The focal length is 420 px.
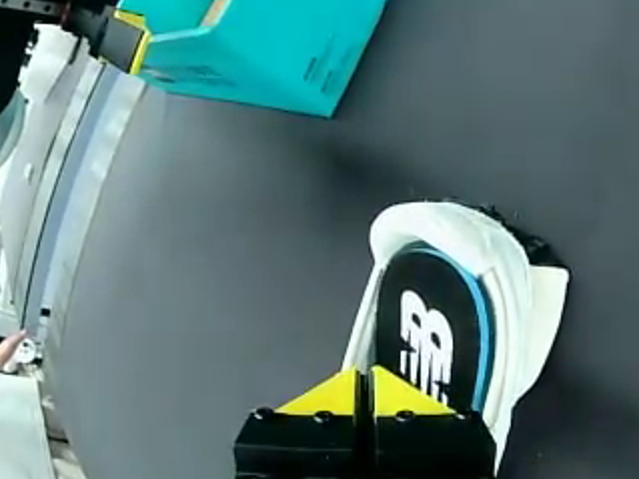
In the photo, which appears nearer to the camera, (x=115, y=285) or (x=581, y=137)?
(x=581, y=137)

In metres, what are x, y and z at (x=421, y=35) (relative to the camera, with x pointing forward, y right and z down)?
(0.315, 0.082, -0.171)

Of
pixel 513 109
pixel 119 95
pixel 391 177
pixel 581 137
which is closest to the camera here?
pixel 581 137

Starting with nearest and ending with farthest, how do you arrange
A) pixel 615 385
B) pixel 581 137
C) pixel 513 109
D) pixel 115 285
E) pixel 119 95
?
pixel 615 385 < pixel 581 137 < pixel 513 109 < pixel 115 285 < pixel 119 95

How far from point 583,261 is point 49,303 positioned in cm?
125.1

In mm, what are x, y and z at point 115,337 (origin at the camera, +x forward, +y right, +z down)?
(535, -290, 140)

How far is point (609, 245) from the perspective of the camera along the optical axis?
199mm

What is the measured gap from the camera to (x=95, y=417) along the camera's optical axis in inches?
21.82

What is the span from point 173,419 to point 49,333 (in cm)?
55.8

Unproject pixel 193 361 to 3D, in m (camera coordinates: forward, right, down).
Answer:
(0.409, -0.131, 0.126)

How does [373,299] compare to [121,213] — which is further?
[121,213]

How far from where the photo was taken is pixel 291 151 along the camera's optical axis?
0.379 m

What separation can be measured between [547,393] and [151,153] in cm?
56.5

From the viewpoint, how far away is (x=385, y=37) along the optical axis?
1.110 ft

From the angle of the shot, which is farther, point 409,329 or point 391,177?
point 391,177

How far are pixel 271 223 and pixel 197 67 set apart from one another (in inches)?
6.31

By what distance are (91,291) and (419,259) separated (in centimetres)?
62.2

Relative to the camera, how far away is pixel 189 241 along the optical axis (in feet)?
1.487

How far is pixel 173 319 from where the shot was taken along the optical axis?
0.446m

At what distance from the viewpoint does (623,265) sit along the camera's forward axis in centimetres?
19.2

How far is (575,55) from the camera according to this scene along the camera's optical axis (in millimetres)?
228

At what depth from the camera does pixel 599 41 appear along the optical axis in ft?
0.712

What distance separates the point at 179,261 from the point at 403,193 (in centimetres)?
27.9
